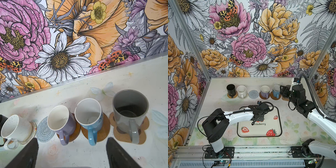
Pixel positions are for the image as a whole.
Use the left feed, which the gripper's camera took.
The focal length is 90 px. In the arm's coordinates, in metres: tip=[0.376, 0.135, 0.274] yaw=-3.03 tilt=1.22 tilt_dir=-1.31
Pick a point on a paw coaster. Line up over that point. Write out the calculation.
Paw coaster: pixel (142, 138)
Where the gripper would land: (105, 165)
Gap right in the picture ~ 0.123 m
Gap up in the picture ~ 0.057 m
Picture right, in the arm's axes = (cos(yaw), sin(yaw)) = (cos(-3.03), sin(-3.03)) = (-0.994, -0.111)
Picture up, in the arm's axes = (-sin(yaw), cos(yaw)) = (0.111, -0.994)
Move = gap right * picture right + gap up * picture up = 0.123 * (-0.994, -0.111) + 0.057 * (0.111, -0.994) = (-0.116, -0.070) m
Target = tip + move = (0.376, 0.135) + (-0.116, -0.070) = (0.260, 0.065) m
Length of the move = sqrt((-0.116)**2 + (-0.070)**2) = 0.135 m
Lined up to begin with (within 0.02 m)? 0.135 >= 0.02, so no
